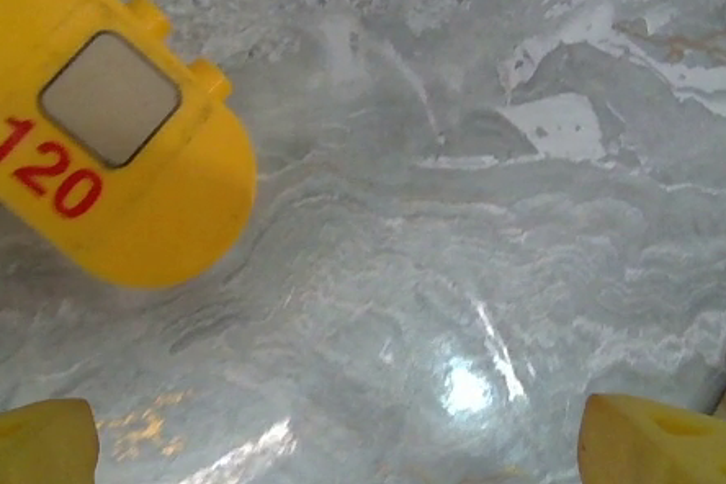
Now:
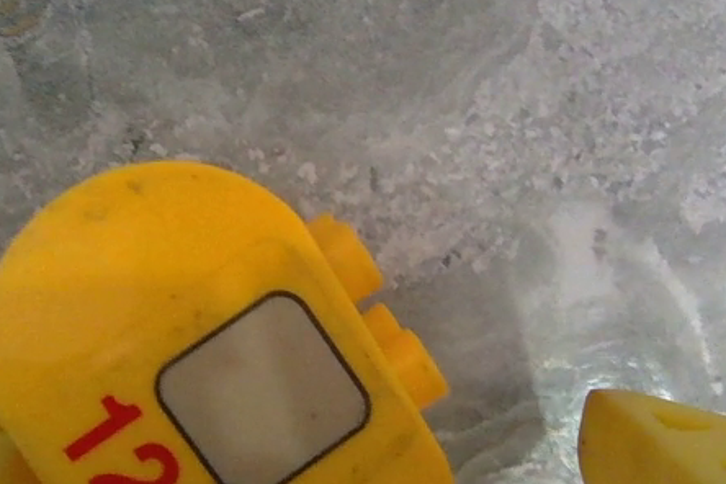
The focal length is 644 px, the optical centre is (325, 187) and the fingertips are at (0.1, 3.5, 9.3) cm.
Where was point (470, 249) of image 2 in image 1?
[266, 45]
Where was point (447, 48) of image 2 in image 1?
out of view
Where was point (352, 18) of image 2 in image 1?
out of view
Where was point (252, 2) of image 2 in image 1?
out of view
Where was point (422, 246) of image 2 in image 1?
[233, 43]
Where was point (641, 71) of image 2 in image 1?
out of view
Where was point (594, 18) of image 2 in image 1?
out of view
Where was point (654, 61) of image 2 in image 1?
out of view
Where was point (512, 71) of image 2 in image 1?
out of view
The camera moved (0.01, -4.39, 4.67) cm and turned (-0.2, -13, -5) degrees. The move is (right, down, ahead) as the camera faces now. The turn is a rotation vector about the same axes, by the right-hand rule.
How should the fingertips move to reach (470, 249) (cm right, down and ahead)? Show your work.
In image 1: (266, 45)
Lens distortion: small
Without the rotation = (266, 45) rotated by (0.2, 13, 5) degrees = (426, 43)
Disparity in y = 43 - 249 = -206 px
Pixels from centre = 43 - 187 = -144 px
Depth = (focal length * move down - pixels from centre * move ahead) / disparity = (644 * (-4.39) - (-144) * 4.67) / (-206) = (-2827.16 - (-672.48)) / (-206) = -2154.68 / (-206) = 10.5 cm
Right of the camera = (x - centre x) * depth / focal length = (470 - 325) * 10.5 / 644 = 2.4 cm
Down from the camera = (y - centre y) * depth / focal length = (249 - 187) * 10.5 / 644 = 1.0 cm
From the fingertips = (right, down, depth) - fingertips = (2.4, 1.0, 10.5) - (0.1, 3.5, 9.3) = (2.3, -2.5, 1.2) cm
Would closing now pinch that exact spot? no
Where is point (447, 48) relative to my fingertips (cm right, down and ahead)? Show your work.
In image 1: out of view, so can't triangulate
Depth ~ 10.4 cm
Right of the camera = (x - centre x) * depth / focal length = (447 - 325) * 10.4 / 644 = 2.0 cm
Down from the camera = (y - centre y) * depth / focal length = (48 - 187) * 10.4 / 644 = -2.2 cm
From the fingertips = (right, down, depth) - fingertips = (2.0, -2.2, 10.4) - (0.1, 3.5, 9.3) = (1.9, -5.7, 1.1) cm
Would closing now pinch that exact spot? no
